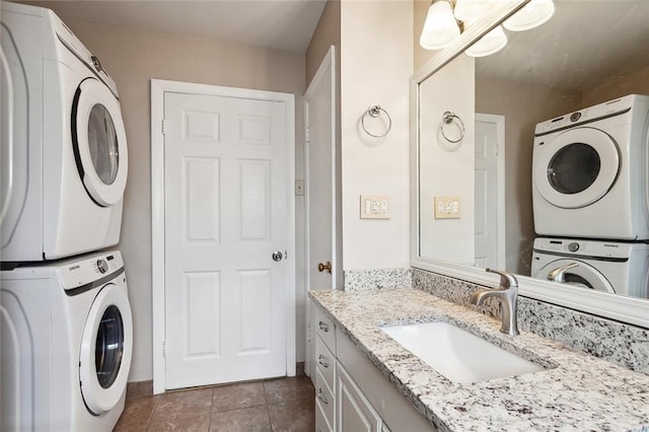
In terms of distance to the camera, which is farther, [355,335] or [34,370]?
[34,370]

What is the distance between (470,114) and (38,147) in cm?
177

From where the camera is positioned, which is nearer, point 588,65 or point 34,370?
point 588,65

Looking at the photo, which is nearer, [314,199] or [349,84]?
[349,84]

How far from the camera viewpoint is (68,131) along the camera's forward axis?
1.22 meters

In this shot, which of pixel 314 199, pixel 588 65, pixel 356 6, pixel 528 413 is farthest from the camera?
pixel 314 199

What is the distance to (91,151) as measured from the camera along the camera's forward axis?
4.68ft

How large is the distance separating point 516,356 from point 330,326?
63 centimetres

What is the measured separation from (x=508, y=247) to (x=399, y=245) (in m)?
0.57

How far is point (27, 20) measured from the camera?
118 cm

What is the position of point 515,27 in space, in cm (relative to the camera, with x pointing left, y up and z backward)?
(-67, 66, -106)

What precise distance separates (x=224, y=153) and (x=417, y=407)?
192cm

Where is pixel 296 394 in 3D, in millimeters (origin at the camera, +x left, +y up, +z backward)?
(184, -1180, -1985)

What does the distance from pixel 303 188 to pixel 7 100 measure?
1.55 meters

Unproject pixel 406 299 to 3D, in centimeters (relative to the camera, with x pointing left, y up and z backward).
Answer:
(-36, -37, -134)

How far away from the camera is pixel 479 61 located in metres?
1.24

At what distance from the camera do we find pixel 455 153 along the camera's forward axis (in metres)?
1.42

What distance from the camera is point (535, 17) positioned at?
993 mm

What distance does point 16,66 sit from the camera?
117cm

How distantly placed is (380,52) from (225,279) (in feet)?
5.62

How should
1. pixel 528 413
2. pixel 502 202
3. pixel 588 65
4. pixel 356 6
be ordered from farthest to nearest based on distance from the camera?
pixel 356 6 > pixel 502 202 > pixel 588 65 > pixel 528 413

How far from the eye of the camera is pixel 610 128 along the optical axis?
0.81 meters

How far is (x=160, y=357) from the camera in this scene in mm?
1978
